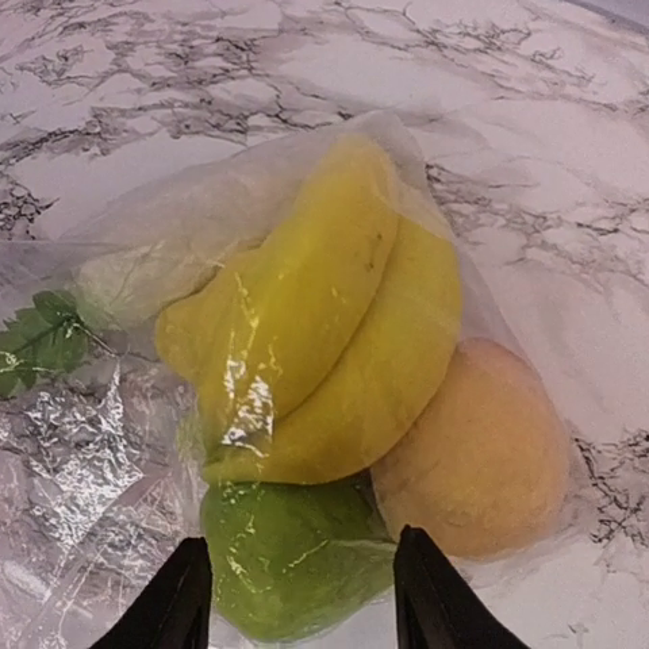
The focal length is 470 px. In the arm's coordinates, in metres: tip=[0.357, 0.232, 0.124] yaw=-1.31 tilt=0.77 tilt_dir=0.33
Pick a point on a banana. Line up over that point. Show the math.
Banana: pixel (391, 368)
Spot straight below the gripper: (310, 526)
Offset right in the image ≈ 0.025 m
Offset up in the image ≈ 0.046 m
Image right, in the arm's axes = (cos(yaw), sin(yaw)) = (cos(-1.31), sin(-1.31)) = (0.258, -0.966)
Image up, in the arm's axes = (-sin(yaw), cos(yaw)) = (0.966, 0.258)
Move = offset right × image right + offset up × image up = 0.025 × (0.258, -0.966) + 0.046 × (0.966, 0.258) = (0.051, -0.012) m
New position = tip + move = (0.357, 0.232) + (0.051, -0.012) = (0.408, 0.220) m
Distance to move = √(0.051² + (-0.012)²) = 0.052 m
Lined up already (within 0.02 m)? 0.052 ≥ 0.02, so no
